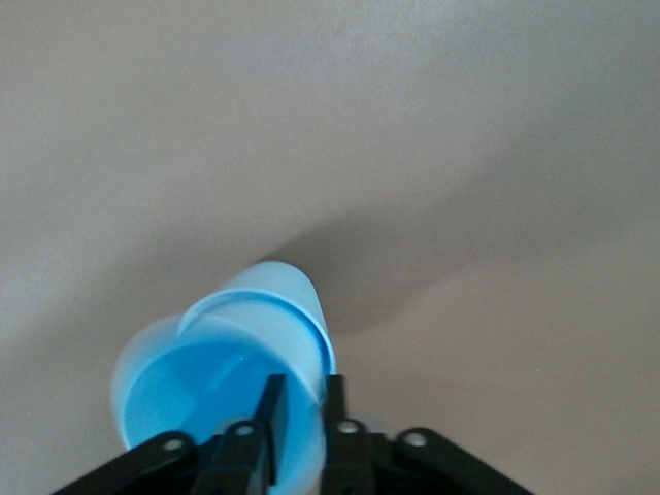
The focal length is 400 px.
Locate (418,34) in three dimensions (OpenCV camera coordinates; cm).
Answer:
(4.7, -11.8, 21.8)

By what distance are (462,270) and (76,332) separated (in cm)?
25.9

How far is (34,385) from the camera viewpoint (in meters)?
0.278

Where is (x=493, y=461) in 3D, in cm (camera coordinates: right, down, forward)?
(11.9, 15.7, 29.3)

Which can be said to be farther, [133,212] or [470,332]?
[470,332]

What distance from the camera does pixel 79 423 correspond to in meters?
0.286

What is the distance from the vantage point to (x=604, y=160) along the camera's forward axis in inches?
9.38

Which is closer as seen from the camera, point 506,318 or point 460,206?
point 460,206

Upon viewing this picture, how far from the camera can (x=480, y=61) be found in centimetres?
22.2

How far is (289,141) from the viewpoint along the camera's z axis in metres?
0.232

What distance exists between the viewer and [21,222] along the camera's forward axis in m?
0.244

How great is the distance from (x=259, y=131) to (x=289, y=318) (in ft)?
0.382

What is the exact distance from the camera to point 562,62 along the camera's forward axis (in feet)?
0.731

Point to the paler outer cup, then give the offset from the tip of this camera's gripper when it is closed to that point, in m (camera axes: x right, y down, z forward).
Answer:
(284, 299), offset (-0.011, -0.037, 0.014)

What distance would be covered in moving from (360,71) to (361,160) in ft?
0.161

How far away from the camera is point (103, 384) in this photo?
0.277 meters

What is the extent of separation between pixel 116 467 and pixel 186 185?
0.561ft

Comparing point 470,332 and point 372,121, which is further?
point 470,332

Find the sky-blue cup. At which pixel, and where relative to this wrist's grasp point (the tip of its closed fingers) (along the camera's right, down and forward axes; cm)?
(222, 387), offset (-3.9, 0.2, 1.5)
